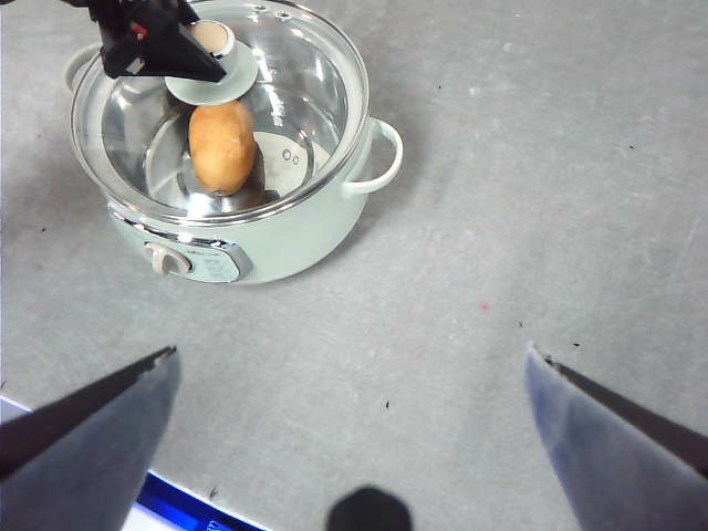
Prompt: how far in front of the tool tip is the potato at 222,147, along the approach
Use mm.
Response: The potato at 222,147 is 324 millimetres ahead.

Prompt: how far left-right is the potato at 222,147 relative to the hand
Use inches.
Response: Probably 4.7 inches left.

